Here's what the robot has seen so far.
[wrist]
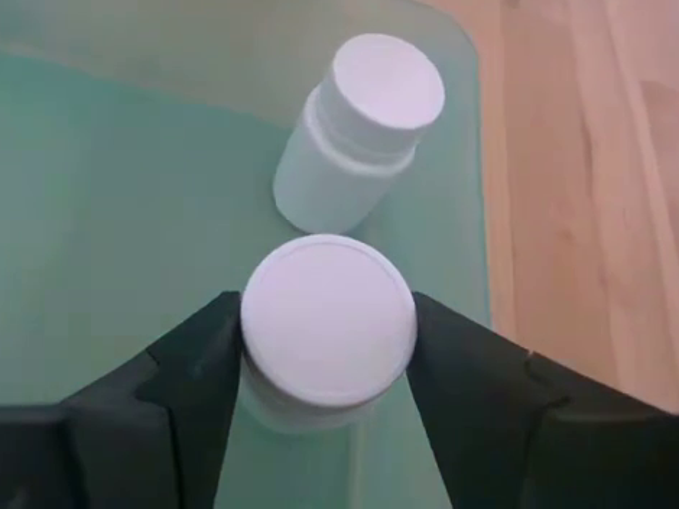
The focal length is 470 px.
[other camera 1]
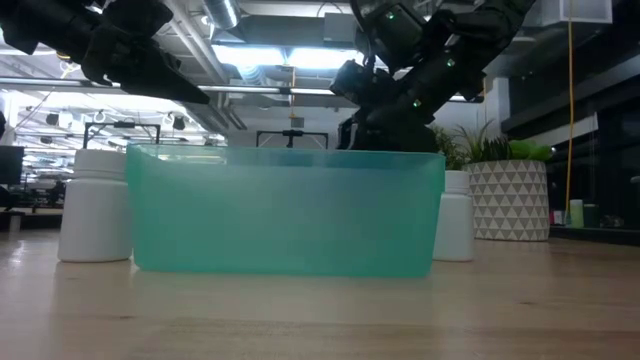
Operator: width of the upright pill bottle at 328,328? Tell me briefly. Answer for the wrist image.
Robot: I'd put it at 3.5 cm.
